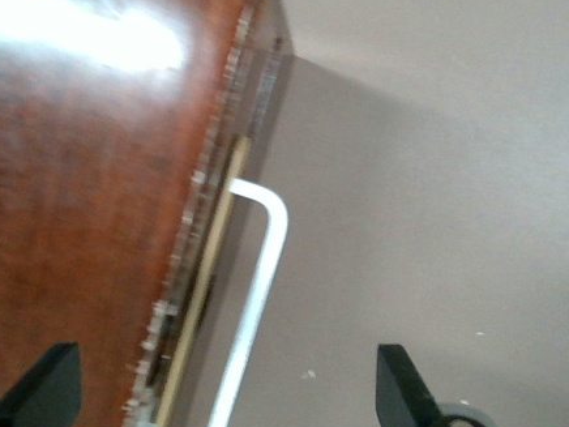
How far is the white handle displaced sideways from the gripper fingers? Right 0.6 inches
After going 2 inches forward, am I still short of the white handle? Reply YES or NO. YES
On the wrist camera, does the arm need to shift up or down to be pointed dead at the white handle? Up
